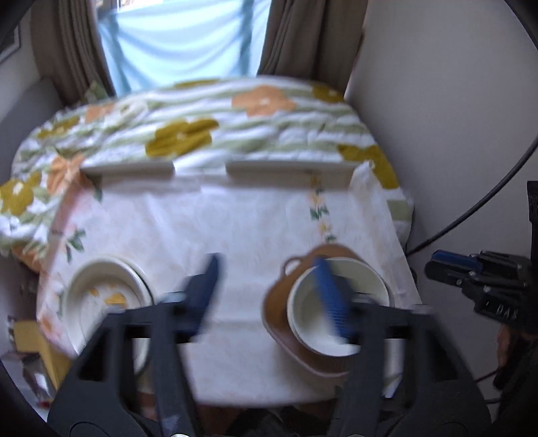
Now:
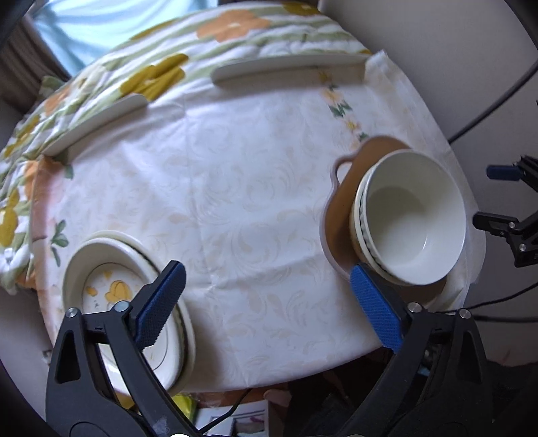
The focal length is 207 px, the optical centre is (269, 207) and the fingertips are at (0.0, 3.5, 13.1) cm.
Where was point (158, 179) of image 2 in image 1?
[168, 235]
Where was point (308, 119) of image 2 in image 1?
[289, 218]
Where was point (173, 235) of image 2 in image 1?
[168, 277]
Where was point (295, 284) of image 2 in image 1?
[244, 336]
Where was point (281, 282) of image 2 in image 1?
[234, 331]
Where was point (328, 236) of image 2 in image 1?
[269, 310]
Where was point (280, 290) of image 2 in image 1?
[232, 336]
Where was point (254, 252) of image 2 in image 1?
[221, 305]
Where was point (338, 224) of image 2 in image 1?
[283, 304]
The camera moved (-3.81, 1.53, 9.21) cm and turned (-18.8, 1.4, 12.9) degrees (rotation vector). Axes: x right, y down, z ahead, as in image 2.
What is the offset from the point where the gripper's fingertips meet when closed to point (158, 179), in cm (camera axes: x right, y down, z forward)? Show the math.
Same point in image 1: (168, 235)
Lens distortion: too large to triangulate
Depth by eye ≈ 24.3 cm
Right of the camera ≈ -14.6 cm
Down from the camera ≈ -3.7 cm
From the fingertips = (right, down, depth) − fingertips = (-14.6, -3.7, 24.3) − (0.0, 3.5, 13.1) = (-14.6, -7.2, 11.2) cm
Is that point where the fingertips would close? no
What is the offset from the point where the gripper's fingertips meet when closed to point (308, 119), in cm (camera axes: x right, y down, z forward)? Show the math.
Same point in image 1: (289, 218)
Lens distortion: too large to triangulate
Depth by eye ≈ 27.3 cm
Right of the camera ≈ 5.5 cm
Down from the camera ≈ -12.4 cm
From the fingertips = (right, down, depth) − fingertips = (5.5, -12.4, 27.3) − (0.0, 3.5, 13.1) = (5.5, -15.9, 14.2) cm
Is that point where the fingertips would close? no
